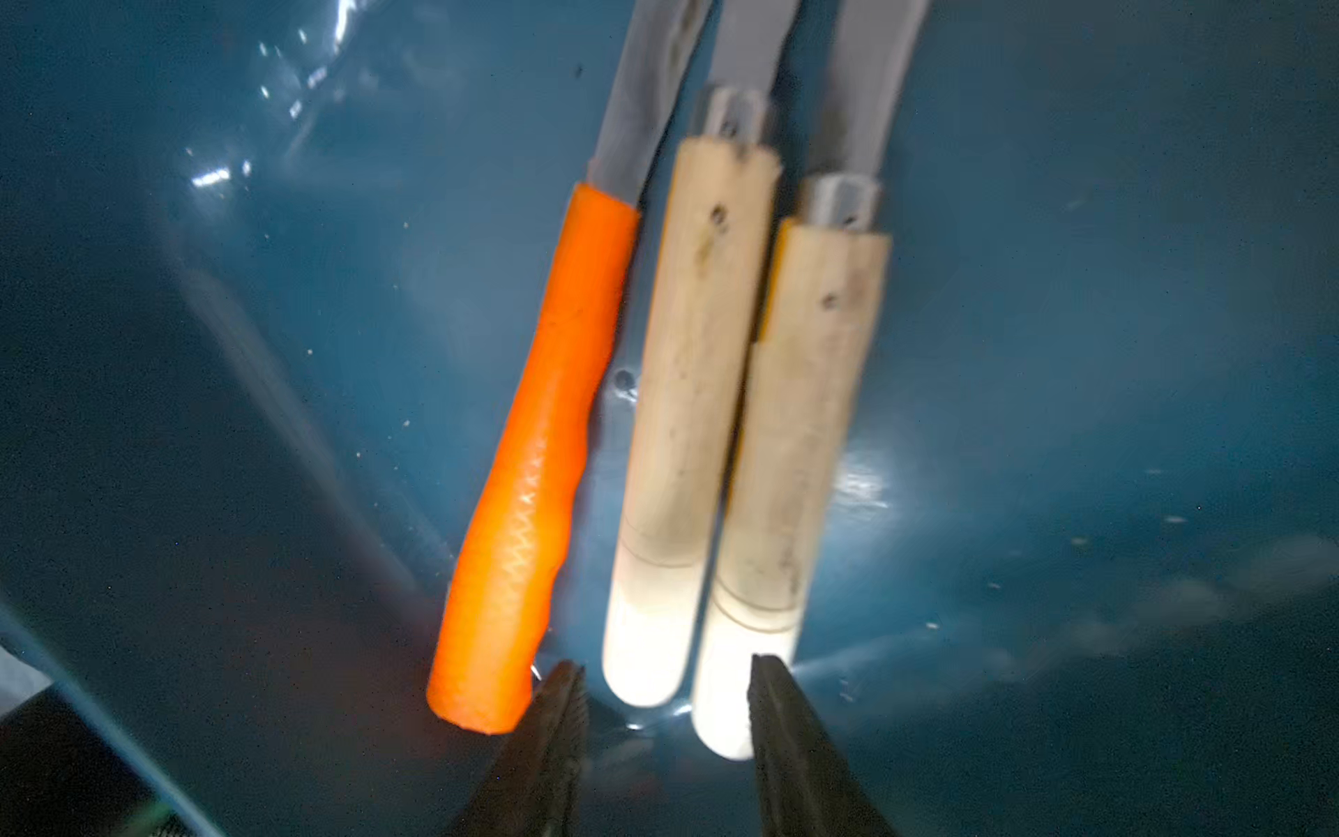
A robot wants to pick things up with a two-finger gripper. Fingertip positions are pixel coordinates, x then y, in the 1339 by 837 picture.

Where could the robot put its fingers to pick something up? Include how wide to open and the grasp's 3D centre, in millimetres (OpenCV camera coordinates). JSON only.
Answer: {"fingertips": [[611, 454], [849, 488]], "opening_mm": 60, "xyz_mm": [15, 13, 119]}

